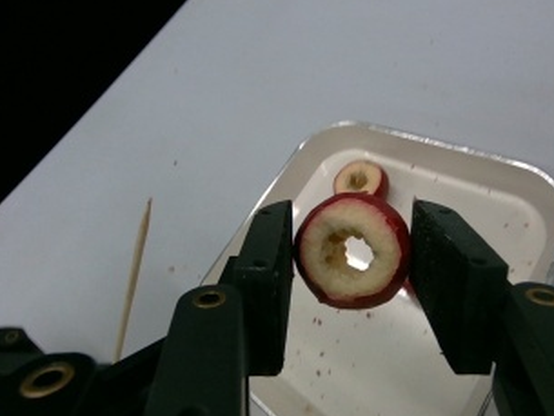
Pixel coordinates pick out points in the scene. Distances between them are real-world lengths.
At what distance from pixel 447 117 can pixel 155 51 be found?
379 millimetres

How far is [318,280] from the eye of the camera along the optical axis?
0.08m

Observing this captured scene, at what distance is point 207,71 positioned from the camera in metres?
0.39

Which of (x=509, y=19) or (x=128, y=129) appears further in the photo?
(x=128, y=129)

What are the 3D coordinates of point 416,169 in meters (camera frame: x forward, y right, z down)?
(0.209, 0.077, -0.021)

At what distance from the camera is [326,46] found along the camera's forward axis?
314mm

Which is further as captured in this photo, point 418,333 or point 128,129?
point 128,129

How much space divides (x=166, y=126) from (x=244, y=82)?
8.6cm

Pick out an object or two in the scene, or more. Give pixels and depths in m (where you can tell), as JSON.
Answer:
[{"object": "metal tray", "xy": [516, 184], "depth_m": 0.169}, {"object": "cored red fruit ring", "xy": [353, 251]}]

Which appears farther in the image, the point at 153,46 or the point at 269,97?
the point at 153,46

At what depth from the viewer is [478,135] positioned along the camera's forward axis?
203mm

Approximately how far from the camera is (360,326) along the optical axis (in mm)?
182

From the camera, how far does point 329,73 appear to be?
0.968 ft

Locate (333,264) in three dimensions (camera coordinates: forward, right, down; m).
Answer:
(0.082, 0.012, 0.012)

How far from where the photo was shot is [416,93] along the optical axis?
24.0 cm

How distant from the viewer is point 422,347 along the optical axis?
0.16m

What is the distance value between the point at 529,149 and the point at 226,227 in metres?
0.18

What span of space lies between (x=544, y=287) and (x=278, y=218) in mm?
56
